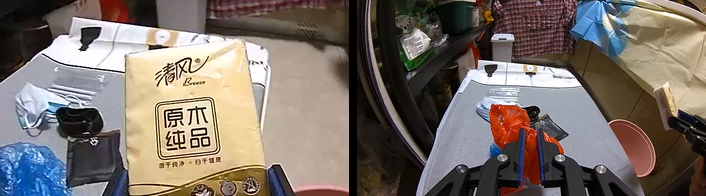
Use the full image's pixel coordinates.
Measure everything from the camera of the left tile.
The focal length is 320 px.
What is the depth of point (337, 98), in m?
1.025
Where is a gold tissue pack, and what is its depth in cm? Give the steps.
Location: (193, 126)
Endpoints: (125, 137), (259, 126)
Size in the image = √((259 - 125)² + (137 - 126)²) = 134 px
True size ≈ 5.2 cm
Distance = focal length × true size / size in the image = 320 × 5.2 / 134 = 12.4 cm
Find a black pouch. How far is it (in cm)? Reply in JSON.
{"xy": [94, 157], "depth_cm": 37.6}
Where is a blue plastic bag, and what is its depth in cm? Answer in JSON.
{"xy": [29, 177], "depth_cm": 31.1}
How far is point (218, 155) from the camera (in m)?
0.115
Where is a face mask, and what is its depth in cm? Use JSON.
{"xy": [34, 102], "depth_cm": 42.3}
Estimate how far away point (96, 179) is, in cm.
34.8
